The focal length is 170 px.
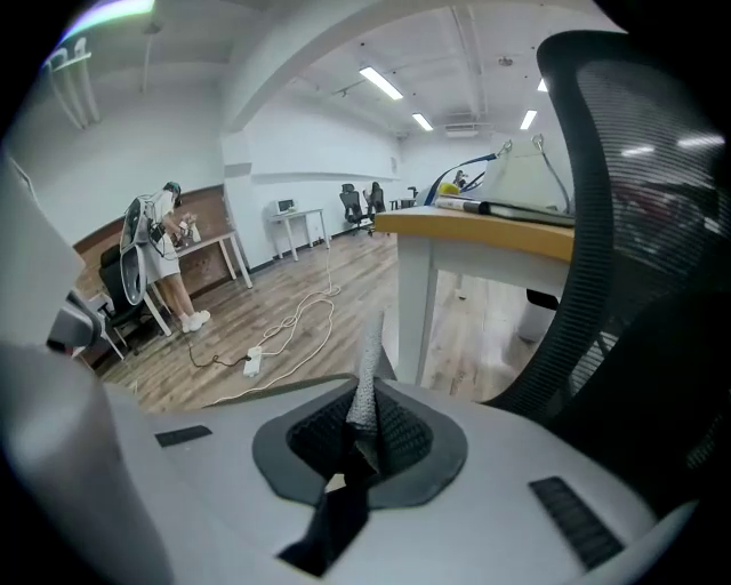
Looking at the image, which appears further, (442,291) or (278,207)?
(278,207)

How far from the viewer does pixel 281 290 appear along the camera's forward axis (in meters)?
1.774

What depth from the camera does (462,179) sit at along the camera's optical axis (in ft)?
12.872

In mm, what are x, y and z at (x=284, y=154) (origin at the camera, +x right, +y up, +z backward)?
(-1395, 2367, -2248)

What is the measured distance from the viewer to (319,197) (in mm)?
3148

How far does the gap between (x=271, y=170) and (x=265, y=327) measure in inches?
100.60

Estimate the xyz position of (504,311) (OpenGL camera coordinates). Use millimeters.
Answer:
(1039, -118, -1116)

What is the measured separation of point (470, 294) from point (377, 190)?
2.826 meters

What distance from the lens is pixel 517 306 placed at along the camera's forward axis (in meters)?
1.132

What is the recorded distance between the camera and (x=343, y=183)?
3507mm

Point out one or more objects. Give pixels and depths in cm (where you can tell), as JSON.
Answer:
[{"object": "person", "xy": [166, 258]}, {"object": "cloth", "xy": [368, 371], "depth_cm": 10.0}]

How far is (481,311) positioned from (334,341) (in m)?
1.078

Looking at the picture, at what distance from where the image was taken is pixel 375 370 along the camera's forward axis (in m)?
0.102

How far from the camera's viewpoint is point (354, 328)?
114.5cm

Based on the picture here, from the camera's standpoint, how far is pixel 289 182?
8.377 feet

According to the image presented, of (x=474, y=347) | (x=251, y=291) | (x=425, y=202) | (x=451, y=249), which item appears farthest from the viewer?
(x=251, y=291)

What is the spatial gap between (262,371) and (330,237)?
3.344m

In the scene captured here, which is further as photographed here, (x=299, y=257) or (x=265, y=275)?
(x=299, y=257)
